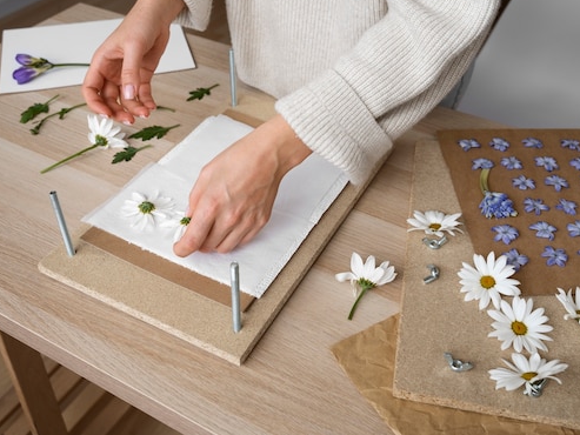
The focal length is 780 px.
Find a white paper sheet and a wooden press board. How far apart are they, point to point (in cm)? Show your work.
White paper sheet: at (179, 183), depth ~ 78.9 cm
Wooden press board: at (187, 302), depth ~ 68.0 cm
Difference across the image ~ 10.7 cm
Depth difference = 78.9 - 68.0 = 10.9 cm
Straight-line distance = sqrt(difference across the image**2 + depth difference**2) = sqrt(10.7**2 + 10.9**2) = 15.3 cm
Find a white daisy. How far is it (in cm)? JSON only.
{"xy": [526, 372], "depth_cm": 62.5}
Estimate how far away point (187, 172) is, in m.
0.807
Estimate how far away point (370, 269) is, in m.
0.710
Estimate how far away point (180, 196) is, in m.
0.775
